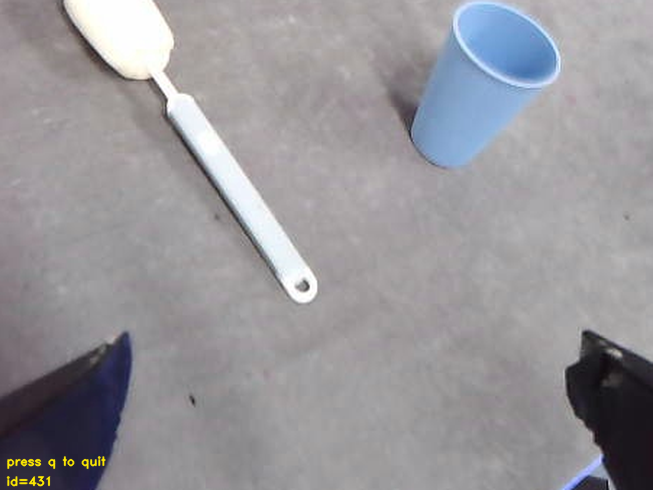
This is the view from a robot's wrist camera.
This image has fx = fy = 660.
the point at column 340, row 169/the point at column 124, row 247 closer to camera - the point at column 124, row 247
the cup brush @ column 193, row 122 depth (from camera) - 441 mm
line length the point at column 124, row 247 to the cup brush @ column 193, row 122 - 98 mm
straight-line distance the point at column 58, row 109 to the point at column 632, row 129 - 506 mm
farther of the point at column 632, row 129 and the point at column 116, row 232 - the point at column 632, row 129
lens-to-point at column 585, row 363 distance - 127 mm
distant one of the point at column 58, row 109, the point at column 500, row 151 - the point at column 500, row 151
